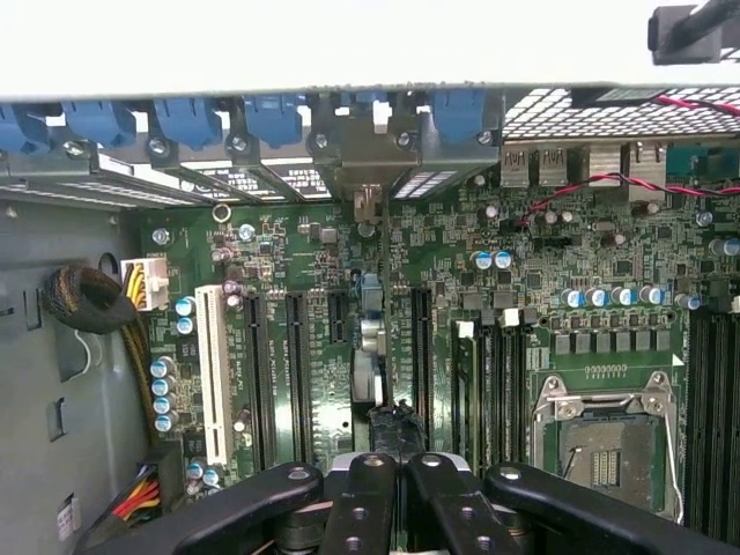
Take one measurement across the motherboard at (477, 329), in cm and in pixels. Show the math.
Physical size ≈ 27.6 cm
Endpoints: (150, 313), (692, 340)
Apparent size = √((692 - 150)² + (340 - 313)²) = 543 px
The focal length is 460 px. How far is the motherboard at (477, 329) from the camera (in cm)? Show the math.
Depth = focal length · physical size / apparent size = 460 · 27.6 / 543 = 23.4 cm
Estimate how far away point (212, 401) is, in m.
0.22
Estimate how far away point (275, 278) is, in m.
0.22
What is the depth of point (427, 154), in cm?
11.4
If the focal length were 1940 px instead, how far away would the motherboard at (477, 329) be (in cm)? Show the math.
Depth = focal length · physical size / apparent size = 1940 · 27.6 / 543 = 98.6 cm
